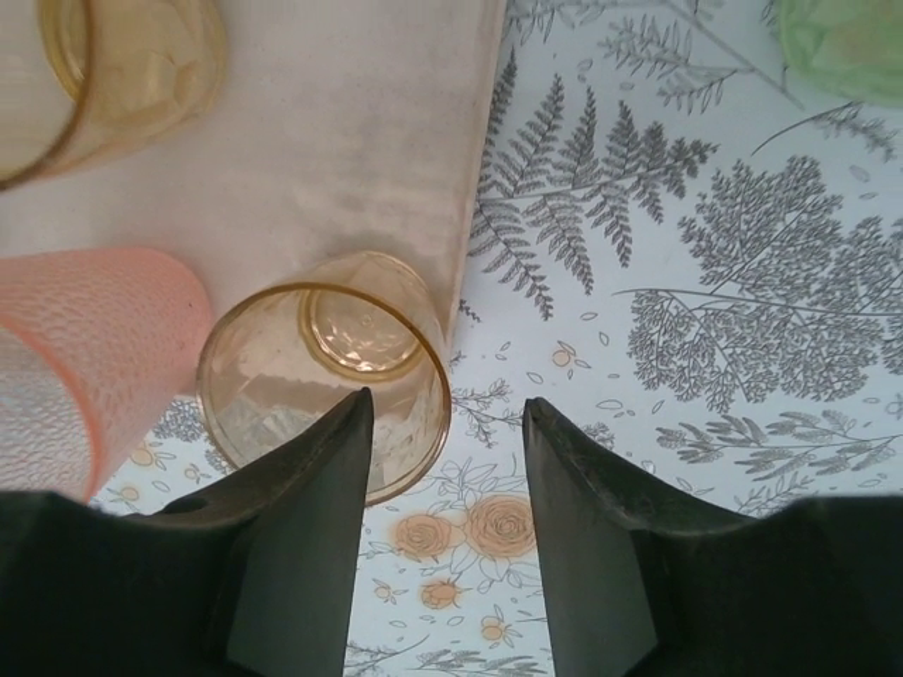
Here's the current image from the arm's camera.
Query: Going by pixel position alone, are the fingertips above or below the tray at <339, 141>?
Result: Below.
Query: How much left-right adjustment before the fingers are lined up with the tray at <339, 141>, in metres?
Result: 0.042 m left.
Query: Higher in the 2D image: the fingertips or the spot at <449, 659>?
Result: The fingertips.
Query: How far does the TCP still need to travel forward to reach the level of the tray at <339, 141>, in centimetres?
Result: Roughly 10.6 cm.
